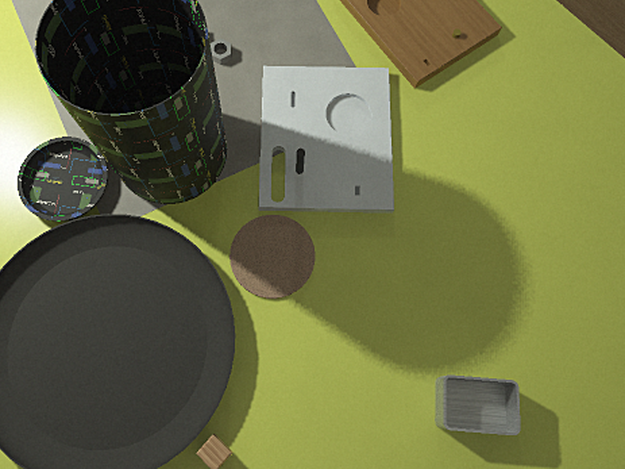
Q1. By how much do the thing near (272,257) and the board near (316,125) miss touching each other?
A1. 0.6 centimeters.

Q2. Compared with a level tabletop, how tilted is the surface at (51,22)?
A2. 89 deg.

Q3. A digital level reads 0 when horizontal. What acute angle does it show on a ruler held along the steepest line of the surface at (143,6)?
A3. 89 deg.

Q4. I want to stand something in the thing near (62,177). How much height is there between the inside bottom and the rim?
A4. 1.4 centimeters.

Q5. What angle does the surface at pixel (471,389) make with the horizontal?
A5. 1 deg.

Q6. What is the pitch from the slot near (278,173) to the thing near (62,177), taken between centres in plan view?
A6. 24.3 centimeters.

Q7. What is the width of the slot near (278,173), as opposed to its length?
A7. 1.6 centimeters.

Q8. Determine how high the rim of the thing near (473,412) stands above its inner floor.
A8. 3.2 centimeters.

